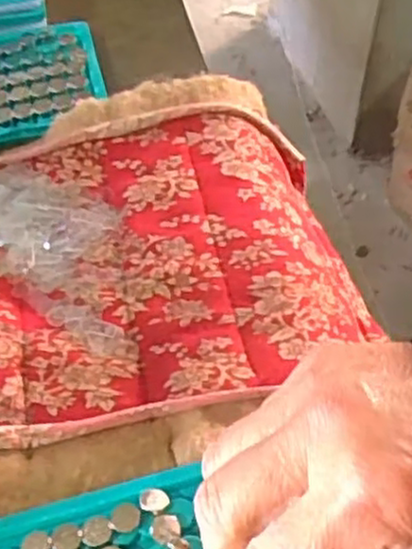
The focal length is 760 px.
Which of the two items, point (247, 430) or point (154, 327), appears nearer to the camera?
point (247, 430)

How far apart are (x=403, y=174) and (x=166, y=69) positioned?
861 millimetres

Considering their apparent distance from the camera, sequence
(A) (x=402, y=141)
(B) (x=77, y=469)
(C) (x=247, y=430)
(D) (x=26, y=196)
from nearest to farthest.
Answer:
(C) (x=247, y=430) → (B) (x=77, y=469) → (D) (x=26, y=196) → (A) (x=402, y=141)

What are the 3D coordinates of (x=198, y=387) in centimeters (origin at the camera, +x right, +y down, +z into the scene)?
(-0.3, 4.9, 32.4)

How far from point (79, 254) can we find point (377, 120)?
1.141 m

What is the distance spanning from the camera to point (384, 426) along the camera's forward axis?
0.210 metres

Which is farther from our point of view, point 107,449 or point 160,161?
point 160,161

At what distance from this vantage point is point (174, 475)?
0.295 metres

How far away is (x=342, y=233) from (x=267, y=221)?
95.8 centimetres

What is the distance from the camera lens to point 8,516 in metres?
0.288

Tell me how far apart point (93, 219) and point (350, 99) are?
1.103 meters

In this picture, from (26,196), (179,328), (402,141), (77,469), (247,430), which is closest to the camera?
(247,430)

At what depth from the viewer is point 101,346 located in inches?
13.59

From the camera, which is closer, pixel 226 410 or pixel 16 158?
pixel 226 410

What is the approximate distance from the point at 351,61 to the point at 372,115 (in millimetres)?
114

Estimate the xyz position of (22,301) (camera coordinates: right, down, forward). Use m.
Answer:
(-0.089, 0.013, 0.366)

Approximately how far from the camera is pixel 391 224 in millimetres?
1355

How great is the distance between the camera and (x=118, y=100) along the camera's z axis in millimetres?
435

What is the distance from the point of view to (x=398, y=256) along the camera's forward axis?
1321 millimetres

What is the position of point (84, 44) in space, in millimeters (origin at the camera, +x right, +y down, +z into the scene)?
(-75, -142, 479)

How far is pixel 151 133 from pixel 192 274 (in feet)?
0.318

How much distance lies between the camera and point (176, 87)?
1.459 ft

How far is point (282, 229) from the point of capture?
0.395 m
